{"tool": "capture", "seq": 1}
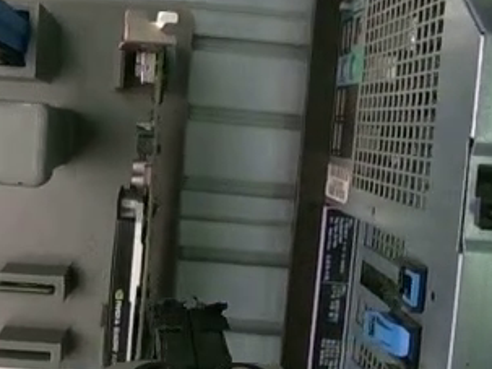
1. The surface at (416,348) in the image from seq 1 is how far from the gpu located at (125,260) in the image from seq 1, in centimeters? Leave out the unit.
12.2
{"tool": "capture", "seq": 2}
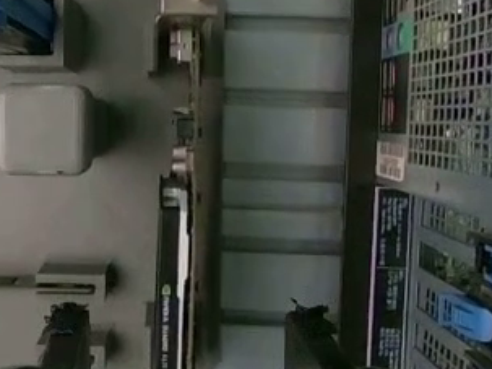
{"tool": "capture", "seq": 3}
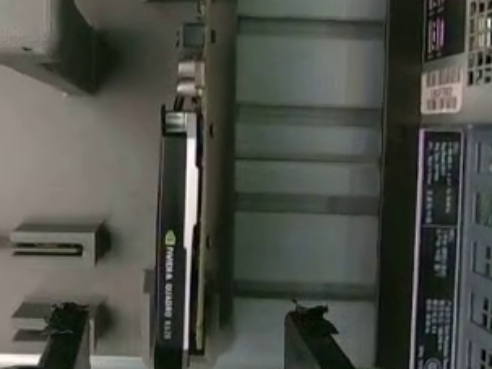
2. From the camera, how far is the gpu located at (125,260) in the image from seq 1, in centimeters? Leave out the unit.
28.1
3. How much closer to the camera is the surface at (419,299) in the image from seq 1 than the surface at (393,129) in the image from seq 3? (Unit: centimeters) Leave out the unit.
5.1
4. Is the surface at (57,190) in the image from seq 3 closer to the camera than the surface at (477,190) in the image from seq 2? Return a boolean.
False
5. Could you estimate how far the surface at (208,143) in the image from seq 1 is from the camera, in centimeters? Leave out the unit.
36.1
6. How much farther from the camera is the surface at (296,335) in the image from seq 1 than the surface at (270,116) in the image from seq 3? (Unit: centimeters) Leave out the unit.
7.1
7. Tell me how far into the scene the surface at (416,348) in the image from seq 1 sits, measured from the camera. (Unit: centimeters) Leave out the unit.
23.2
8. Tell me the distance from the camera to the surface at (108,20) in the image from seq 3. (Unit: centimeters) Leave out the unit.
27.4
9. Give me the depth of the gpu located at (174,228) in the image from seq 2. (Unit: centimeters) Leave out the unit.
26.3
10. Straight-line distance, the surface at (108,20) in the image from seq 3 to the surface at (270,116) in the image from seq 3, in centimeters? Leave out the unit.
8.4
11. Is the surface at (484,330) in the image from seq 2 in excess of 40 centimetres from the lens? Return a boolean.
False
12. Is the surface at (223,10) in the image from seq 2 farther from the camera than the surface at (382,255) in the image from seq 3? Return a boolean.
True
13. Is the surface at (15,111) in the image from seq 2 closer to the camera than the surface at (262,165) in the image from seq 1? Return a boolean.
True
